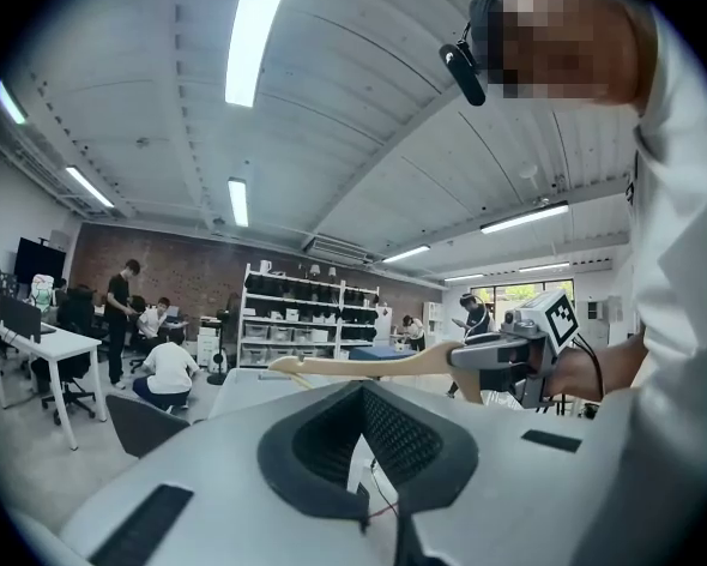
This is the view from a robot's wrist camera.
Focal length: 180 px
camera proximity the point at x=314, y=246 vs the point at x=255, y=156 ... The point at x=255, y=156.
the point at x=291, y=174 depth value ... 2.09 m.
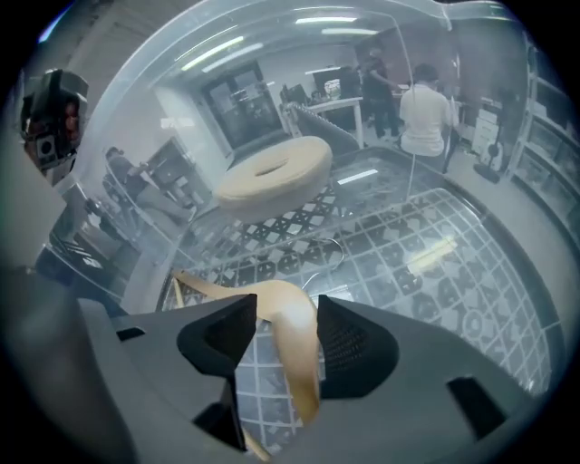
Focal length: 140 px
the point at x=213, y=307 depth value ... 0.05 m.
